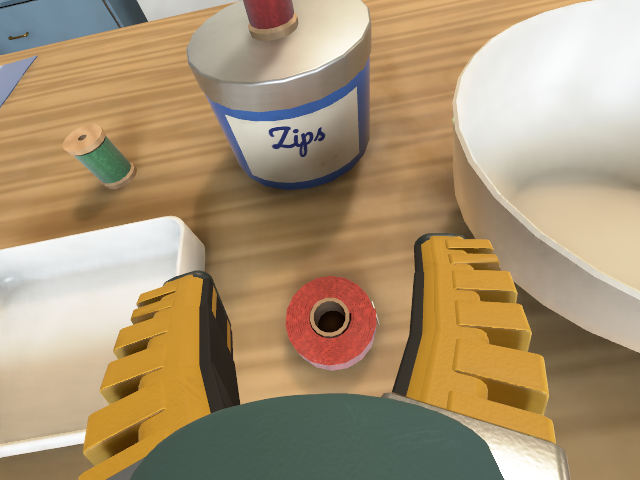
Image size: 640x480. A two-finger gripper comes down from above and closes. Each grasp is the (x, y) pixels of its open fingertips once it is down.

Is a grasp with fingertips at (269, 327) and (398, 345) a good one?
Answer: Yes

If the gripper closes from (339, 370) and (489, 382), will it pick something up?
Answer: No

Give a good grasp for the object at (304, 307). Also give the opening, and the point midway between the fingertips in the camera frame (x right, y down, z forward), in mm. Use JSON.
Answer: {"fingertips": [[274, 345], [389, 304]], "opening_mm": 71, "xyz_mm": [7, 49, 180]}

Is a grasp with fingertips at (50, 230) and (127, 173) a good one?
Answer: No

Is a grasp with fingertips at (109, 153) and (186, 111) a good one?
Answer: No

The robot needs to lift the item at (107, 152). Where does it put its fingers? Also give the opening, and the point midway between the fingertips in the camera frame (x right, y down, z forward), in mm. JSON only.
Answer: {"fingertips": [[81, 184], [136, 147]], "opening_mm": 54, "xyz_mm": [-184, -65, 269]}

